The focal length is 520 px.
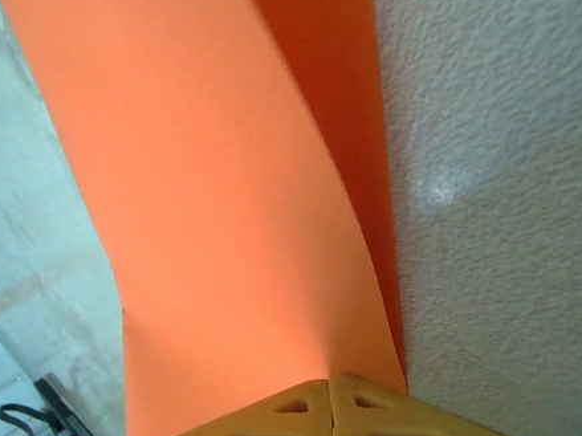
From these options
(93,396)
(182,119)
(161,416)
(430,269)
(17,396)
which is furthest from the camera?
(17,396)

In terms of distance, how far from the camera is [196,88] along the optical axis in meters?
0.08

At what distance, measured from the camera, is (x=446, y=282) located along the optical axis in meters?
0.06

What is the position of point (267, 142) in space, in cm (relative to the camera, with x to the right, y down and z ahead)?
(-0.3, -1.0, 7.0)

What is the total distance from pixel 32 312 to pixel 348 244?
0.33 meters

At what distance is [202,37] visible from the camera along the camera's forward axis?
0.07 meters

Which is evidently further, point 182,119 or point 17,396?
point 17,396

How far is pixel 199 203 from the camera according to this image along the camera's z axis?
93 mm

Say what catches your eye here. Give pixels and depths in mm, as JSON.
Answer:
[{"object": "orange sheet", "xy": [222, 163], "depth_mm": 81}]

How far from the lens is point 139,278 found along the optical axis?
0.461 feet

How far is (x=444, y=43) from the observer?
4.5cm

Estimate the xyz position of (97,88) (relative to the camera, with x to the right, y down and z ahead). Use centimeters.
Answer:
(-3.6, -2.4, 10.1)

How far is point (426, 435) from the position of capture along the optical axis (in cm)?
7.0

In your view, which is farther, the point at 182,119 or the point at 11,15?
the point at 11,15

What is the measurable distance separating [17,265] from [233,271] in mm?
236

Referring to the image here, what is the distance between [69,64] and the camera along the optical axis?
105 mm
